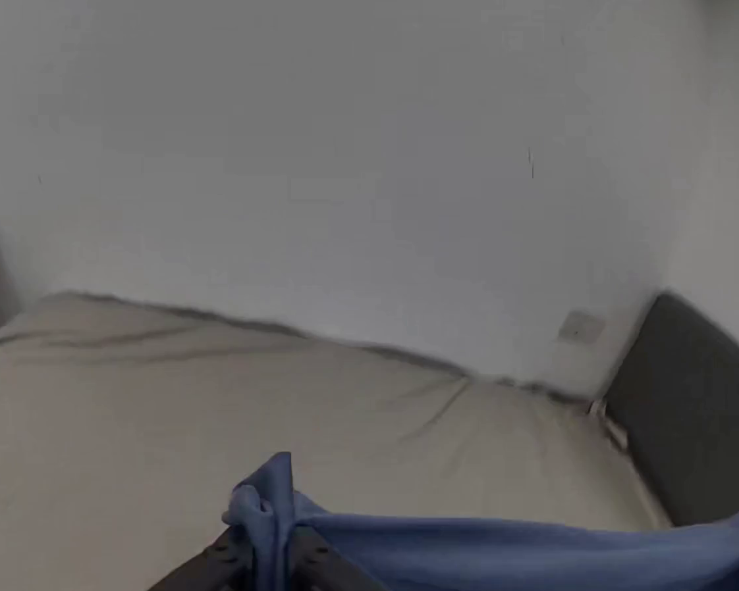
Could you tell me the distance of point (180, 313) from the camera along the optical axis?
983mm

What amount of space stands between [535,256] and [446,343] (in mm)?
378

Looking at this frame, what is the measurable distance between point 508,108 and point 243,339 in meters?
0.939

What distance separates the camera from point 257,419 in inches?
27.40

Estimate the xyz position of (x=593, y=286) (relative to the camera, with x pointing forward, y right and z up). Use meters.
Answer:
(1.113, 0.734, 0.060)

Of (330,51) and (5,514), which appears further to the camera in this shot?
(330,51)

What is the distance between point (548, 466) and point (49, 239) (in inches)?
62.18

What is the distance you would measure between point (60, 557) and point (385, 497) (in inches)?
21.66

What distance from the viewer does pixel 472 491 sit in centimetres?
68.0

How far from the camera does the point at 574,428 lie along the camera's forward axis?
1.033 m

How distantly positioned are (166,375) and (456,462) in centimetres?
67.4

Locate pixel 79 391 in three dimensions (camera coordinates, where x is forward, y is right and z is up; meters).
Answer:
(0.590, -0.592, -0.180)

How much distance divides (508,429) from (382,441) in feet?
1.296

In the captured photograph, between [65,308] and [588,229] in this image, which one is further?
[588,229]

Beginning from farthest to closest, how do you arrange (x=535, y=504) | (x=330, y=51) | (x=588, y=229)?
(x=588, y=229) > (x=330, y=51) > (x=535, y=504)

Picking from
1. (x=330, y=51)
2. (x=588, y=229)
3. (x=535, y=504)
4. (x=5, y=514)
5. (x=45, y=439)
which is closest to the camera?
(x=5, y=514)

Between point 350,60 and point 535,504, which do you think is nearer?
point 535,504

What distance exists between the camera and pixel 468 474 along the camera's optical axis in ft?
2.381

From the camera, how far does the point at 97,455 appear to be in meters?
0.477

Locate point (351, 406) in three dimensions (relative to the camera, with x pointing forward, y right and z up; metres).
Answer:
(0.826, -0.036, -0.250)

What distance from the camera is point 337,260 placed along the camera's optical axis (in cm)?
102.4

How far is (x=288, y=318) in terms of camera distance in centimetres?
108.0

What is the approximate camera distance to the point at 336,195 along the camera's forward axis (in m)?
0.954
